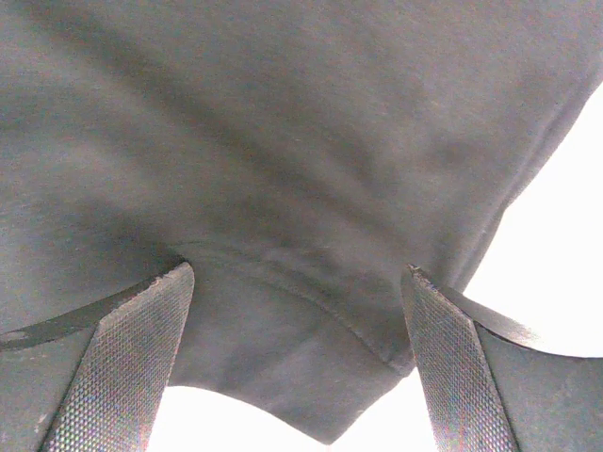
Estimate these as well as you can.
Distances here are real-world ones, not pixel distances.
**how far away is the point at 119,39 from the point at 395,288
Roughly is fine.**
Just about 172 mm.

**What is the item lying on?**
A white surface

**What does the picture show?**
A piece of dark grey fabric with a stitched seam lies on a bright white surface, with two textured gripper fingers in front of it.

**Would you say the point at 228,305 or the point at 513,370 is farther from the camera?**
It would be the point at 228,305.

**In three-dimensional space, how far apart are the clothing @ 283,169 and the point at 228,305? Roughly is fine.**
~68 mm

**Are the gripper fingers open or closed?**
The gripper fingers are open, with a wide gap between them.

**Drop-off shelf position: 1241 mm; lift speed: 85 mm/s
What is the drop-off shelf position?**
The drop-off shelf position is 1241 mm.

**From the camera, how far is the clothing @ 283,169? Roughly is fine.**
Estimated at 154 mm.

